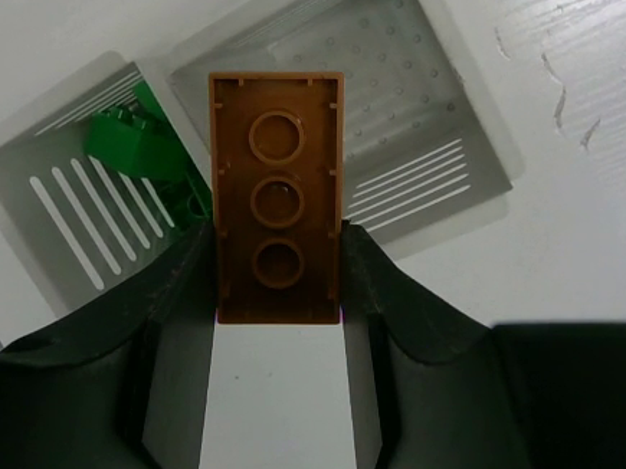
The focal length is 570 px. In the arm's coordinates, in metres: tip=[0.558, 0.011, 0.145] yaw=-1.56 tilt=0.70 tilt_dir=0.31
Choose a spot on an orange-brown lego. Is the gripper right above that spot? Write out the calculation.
Orange-brown lego: pixel (278, 121)
Going straight down, the gripper lands at: (279, 234)
Gap right in the picture ≈ 0.002 m
Gap up in the picture ≈ 0.031 m
Picture right, in the arm's axes = (cos(yaw), sin(yaw)) = (cos(-1.56), sin(-1.56)) = (0.011, -1.000)
Picture up, in the arm's axes = (-sin(yaw), cos(yaw)) = (1.000, 0.011)
Move = gap right · picture right + gap up · picture up = 0.002 · (0.011, -1.000) + 0.031 · (1.000, 0.011) = (0.031, -0.002) m
Goal = tip + move = (0.558, 0.011) + (0.031, -0.002) = (0.589, 0.009) m
Length of the move = √(0.031² + (-0.002)²) = 0.031 m
Lined up (within 0.02 m)? 0.031 ≥ 0.02, so no
